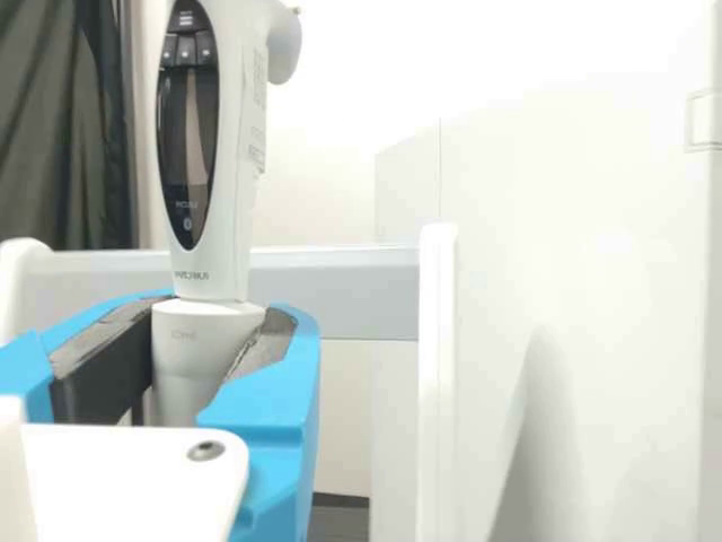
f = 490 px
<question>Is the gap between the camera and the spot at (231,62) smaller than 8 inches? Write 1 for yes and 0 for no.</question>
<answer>1</answer>
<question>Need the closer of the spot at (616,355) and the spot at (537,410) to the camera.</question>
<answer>The spot at (616,355)</answer>
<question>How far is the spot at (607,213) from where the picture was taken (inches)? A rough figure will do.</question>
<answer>9 inches</answer>
